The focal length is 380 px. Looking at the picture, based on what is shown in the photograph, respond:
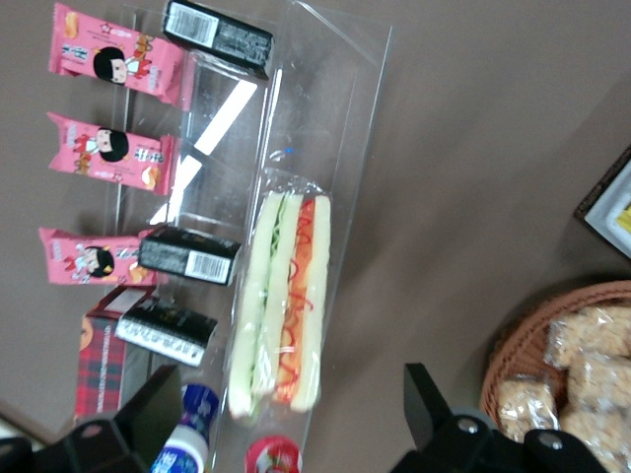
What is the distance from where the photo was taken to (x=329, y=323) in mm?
475

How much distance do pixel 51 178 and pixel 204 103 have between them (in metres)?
0.19

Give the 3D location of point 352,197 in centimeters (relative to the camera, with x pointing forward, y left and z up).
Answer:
(43.9, -3.8, 4.6)

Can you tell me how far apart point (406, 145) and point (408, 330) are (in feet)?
0.75

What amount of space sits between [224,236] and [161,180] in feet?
0.33

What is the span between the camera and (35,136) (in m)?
0.41

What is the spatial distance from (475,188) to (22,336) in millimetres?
576

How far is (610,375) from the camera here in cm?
42.3

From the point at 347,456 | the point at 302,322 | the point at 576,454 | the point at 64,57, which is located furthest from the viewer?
the point at 347,456

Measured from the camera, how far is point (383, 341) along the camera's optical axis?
18.99 inches

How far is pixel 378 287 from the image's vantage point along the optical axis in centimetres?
46.5

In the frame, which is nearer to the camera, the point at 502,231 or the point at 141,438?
the point at 141,438

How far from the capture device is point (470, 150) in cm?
43.0

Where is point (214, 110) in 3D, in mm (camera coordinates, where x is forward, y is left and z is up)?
(407, 113, 136)

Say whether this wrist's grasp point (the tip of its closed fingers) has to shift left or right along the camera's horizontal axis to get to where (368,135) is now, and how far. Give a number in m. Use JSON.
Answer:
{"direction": "right", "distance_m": 0.064}

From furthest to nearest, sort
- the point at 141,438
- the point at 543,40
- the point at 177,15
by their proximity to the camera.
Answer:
the point at 543,40 > the point at 177,15 > the point at 141,438

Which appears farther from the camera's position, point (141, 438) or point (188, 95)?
point (188, 95)

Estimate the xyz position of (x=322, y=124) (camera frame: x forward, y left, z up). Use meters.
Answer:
(0.418, -0.003, 0.124)

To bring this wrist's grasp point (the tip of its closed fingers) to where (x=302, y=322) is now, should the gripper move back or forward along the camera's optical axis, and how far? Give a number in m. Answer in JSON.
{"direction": "forward", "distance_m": 0.074}

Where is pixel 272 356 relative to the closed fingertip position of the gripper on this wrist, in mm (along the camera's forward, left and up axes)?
(60, 17, -14)

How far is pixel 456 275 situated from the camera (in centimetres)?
46.5

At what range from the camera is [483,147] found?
0.43 m

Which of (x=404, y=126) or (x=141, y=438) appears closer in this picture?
(x=141, y=438)

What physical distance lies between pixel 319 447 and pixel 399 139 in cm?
41.9

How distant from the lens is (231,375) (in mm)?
210

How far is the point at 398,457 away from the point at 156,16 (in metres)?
0.62

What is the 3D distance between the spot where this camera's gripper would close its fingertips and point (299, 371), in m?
0.06
